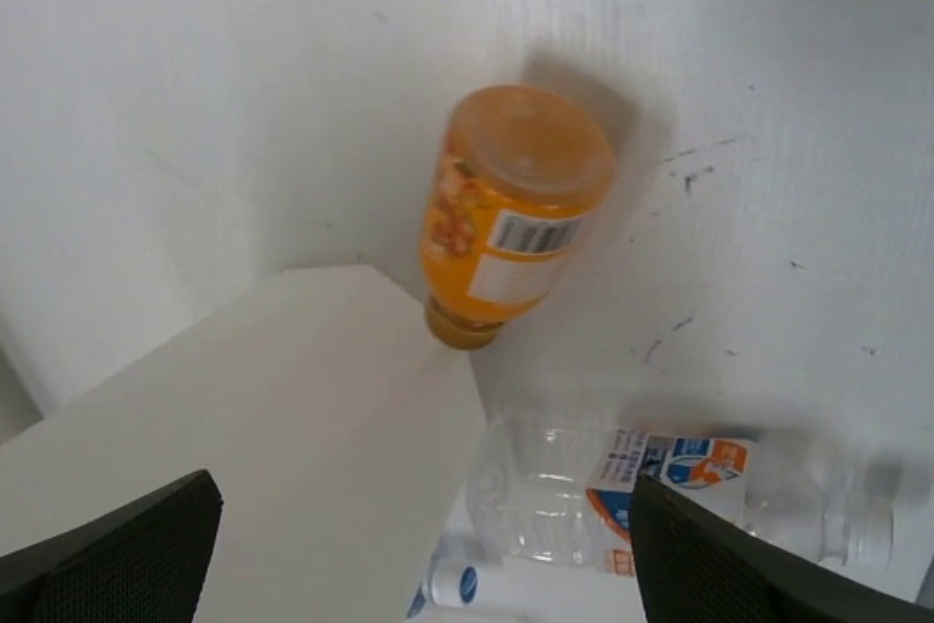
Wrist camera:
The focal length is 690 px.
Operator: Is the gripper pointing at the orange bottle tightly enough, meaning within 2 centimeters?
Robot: No
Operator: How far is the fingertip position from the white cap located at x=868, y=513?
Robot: 24 centimeters
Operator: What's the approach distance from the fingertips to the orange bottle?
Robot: 13 centimeters
